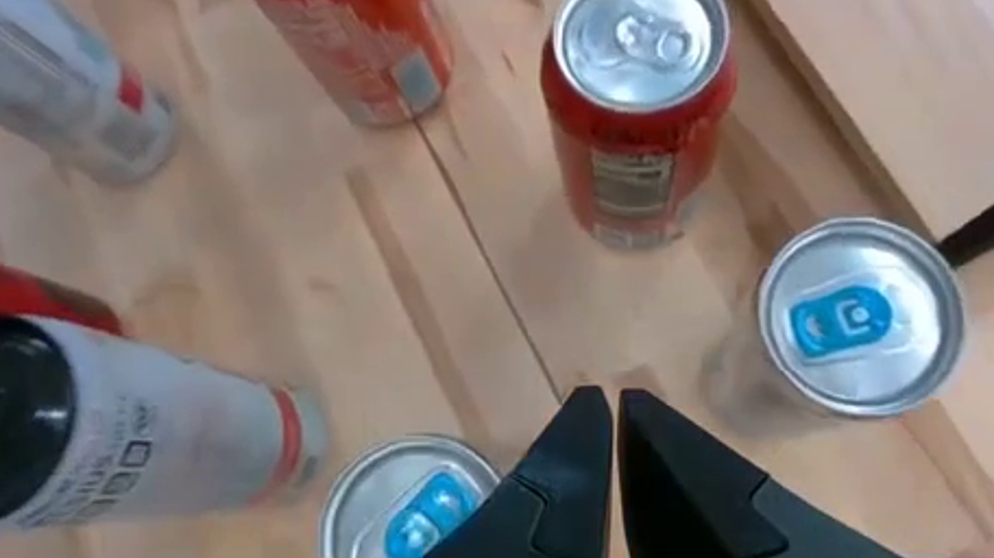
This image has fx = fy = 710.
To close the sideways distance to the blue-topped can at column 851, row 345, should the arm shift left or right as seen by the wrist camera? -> right
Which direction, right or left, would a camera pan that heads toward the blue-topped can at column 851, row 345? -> right
